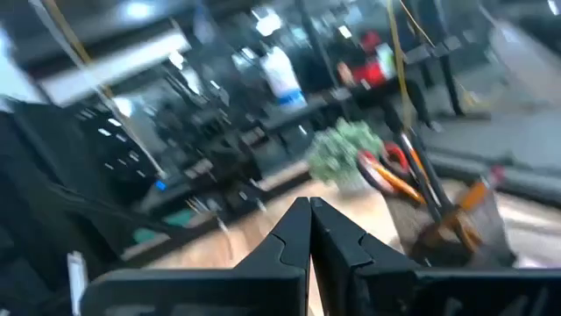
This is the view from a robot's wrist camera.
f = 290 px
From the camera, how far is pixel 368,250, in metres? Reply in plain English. The depth at pixel 368,250 is 0.07 meters.
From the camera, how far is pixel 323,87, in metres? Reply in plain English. The depth at pixel 323,87 is 3.06 meters.
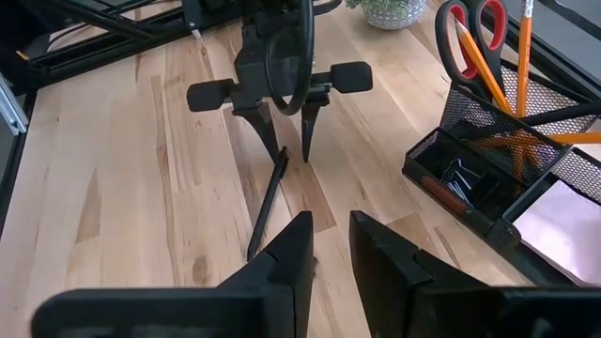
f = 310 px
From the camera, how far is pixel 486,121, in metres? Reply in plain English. The depth at pixel 486,121 is 0.27 meters.
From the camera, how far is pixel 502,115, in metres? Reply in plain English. The depth at pixel 502,115 is 0.25 meters.
